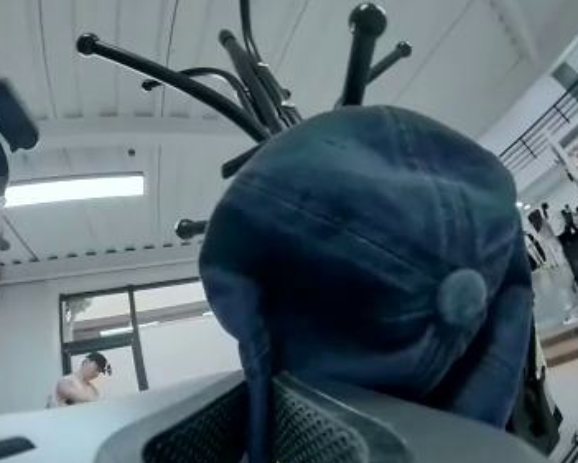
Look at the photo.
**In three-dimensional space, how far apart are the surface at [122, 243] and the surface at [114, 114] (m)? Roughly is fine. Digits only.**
1.7

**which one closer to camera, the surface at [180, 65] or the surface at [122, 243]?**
surface at [180, 65]

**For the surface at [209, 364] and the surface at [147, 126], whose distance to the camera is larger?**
surface at [209, 364]

